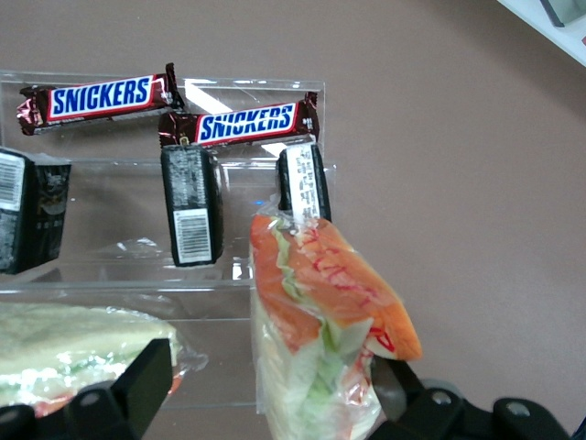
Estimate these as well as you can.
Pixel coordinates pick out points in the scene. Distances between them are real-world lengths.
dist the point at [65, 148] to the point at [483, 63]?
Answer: 43.6 centimetres
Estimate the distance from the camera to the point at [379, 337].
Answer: 12.0 centimetres
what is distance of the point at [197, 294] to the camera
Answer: 35.8 centimetres
